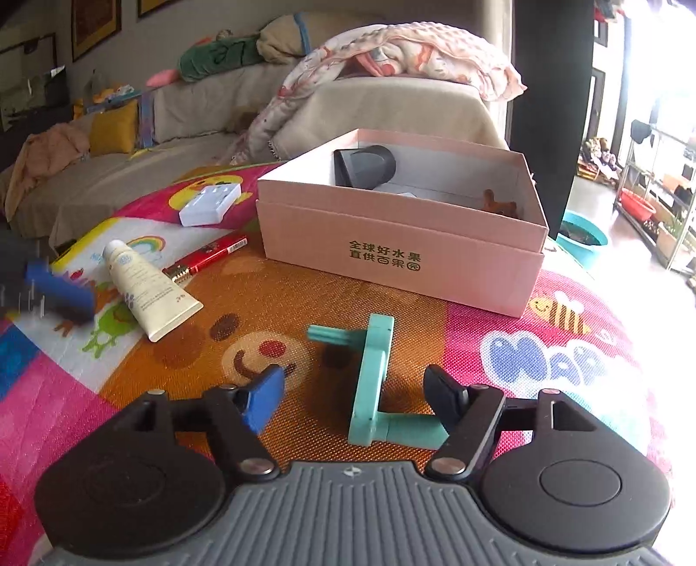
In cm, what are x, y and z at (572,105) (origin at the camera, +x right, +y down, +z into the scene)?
(66.3, -56.4, 68.6)

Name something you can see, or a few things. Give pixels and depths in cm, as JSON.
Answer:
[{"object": "open pink box", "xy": [405, 244], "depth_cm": 20.1}, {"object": "small brown toy", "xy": [500, 205], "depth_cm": 25.8}, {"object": "red stick", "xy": [207, 257], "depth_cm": 25.0}, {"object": "beige sofa", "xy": [183, 131], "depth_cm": 117.7}, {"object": "white cream tube", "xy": [144, 292], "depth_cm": 19.7}, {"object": "white block", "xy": [209, 205], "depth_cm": 31.3}]

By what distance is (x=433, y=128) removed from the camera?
406 mm

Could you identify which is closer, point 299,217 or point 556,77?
point 299,217

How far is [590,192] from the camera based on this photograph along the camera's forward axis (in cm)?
206.6

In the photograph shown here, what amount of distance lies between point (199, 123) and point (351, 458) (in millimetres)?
1438

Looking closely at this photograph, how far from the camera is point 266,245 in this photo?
0.251m

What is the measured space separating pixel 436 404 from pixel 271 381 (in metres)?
0.062

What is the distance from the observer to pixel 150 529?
35mm

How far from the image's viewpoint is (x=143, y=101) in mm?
1114

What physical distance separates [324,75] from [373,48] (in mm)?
94

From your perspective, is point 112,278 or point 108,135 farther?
point 108,135

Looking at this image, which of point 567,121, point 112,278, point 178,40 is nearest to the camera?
point 112,278

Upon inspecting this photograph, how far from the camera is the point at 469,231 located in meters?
0.181

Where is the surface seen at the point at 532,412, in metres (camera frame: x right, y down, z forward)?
(0.051, 0.034, 0.077)

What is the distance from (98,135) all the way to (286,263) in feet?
5.917

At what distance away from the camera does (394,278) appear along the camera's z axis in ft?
0.726

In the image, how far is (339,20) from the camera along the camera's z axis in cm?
82.6
